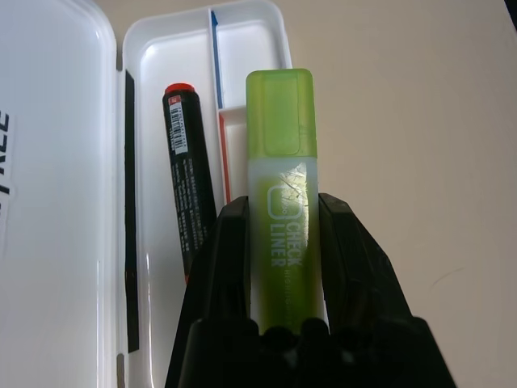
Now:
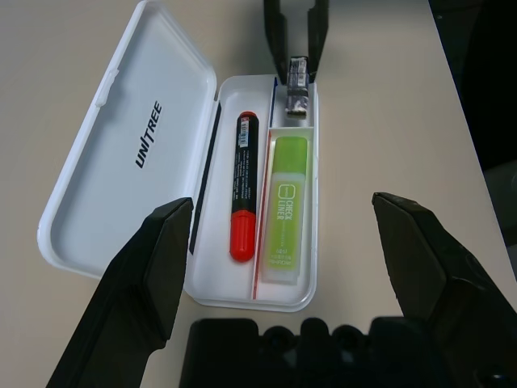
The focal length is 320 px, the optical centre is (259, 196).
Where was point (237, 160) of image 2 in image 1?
[176, 178]
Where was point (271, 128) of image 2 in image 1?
[222, 108]
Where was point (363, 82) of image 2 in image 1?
[352, 1]
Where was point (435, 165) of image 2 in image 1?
[480, 133]
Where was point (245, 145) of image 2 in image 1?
[184, 149]
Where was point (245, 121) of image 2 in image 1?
[176, 104]
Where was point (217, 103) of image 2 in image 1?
[124, 74]
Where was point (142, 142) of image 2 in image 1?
out of view
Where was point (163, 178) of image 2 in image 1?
[50, 250]
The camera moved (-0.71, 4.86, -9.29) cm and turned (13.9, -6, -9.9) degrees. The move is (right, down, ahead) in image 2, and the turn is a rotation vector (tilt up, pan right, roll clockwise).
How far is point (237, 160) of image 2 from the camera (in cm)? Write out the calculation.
In image 1: (176, 178)
Lens distortion: small
Corrected for the turn = (176, 178) rotated by (-13.9, 6, 9.9) degrees = (208, 244)
Disparity in y = 244 − 160 = 84 px
Pixels from centre = 244 − 196 = 48 px
Depth = (focal length × move down − pixels from centre × move ahead) ÷ disparity = (320 × 4.86 − 48 × (-9.29)) ÷ 84 = (1555.2 − (-445.92)) ÷ 84 = 2001.12 ÷ 84 = 23.8 cm
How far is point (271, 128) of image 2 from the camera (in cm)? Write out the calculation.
In image 1: (222, 108)
Lens distortion: small
Corrected for the turn = (222, 108) rotated by (-13.9, 6, 9.9) degrees = (265, 186)
Disparity in y = 186 − 128 = 58 px
Pixels from centre = 186 − 196 = -10 px
Depth = (focal length × move down − pixels from centre × move ahead) ÷ disparity = (320 × 4.86 − (-10) × (-9.29)) ÷ 58 = (1555.2 − 92.9) ÷ 58 = 1462.3 ÷ 58 = 25.2 cm
